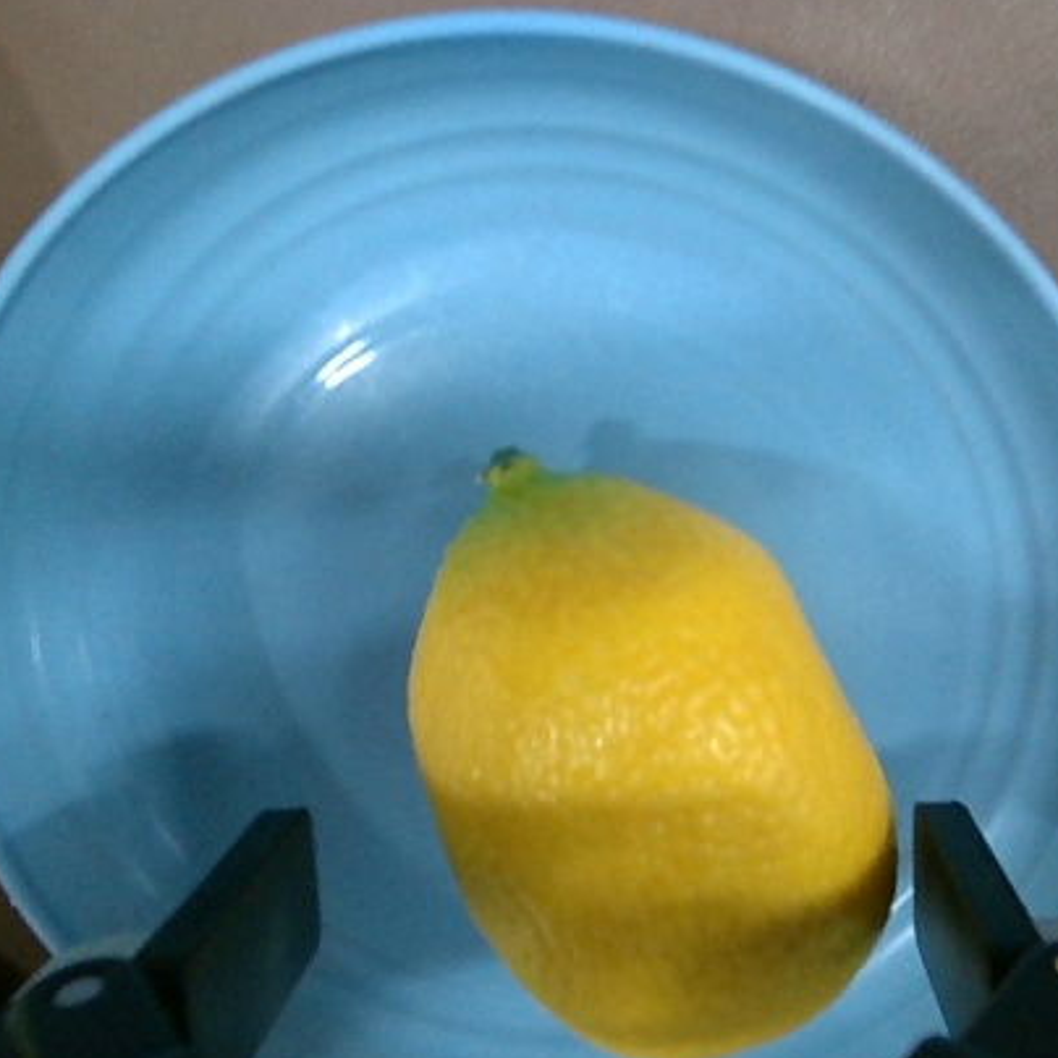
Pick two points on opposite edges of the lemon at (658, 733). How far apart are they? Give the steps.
Physical span ≈ 5.6 cm
Edges: (444, 841), (821, 652)
Span in the image = sqrt((821 - 444)^2 + (841 - 652)^2) = 422 px
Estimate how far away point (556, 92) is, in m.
0.145
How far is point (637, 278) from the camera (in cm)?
15.9
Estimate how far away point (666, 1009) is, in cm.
12.6
